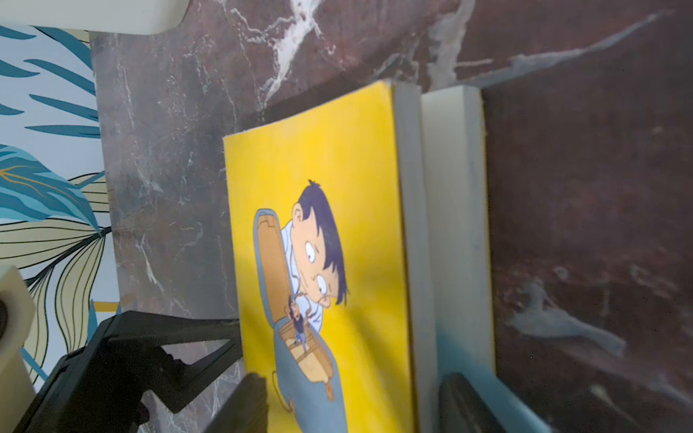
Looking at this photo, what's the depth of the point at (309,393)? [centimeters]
15.1 centimeters
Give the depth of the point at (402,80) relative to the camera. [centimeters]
11.5 centimeters
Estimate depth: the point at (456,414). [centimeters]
8.5 centimeters
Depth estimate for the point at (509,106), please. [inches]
3.6 inches
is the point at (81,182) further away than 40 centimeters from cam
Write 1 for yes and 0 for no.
1
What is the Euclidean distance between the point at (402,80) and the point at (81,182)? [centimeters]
67.1 centimeters
